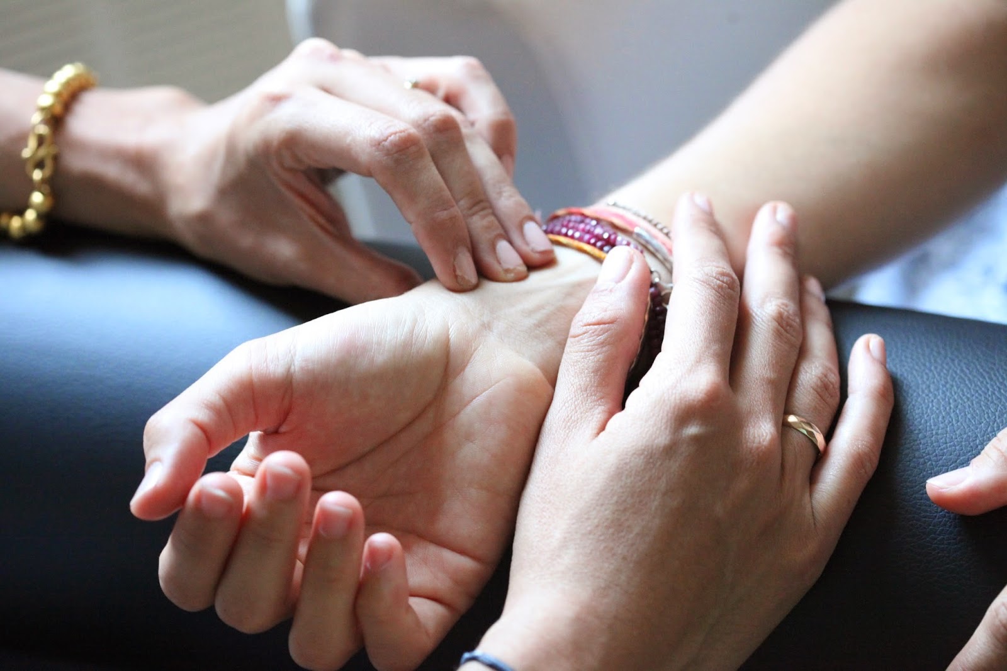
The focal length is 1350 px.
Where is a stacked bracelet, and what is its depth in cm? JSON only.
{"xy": [622, 234], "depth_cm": 44.8}
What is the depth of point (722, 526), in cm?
35.7
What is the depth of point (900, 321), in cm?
42.2
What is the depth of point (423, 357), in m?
0.389
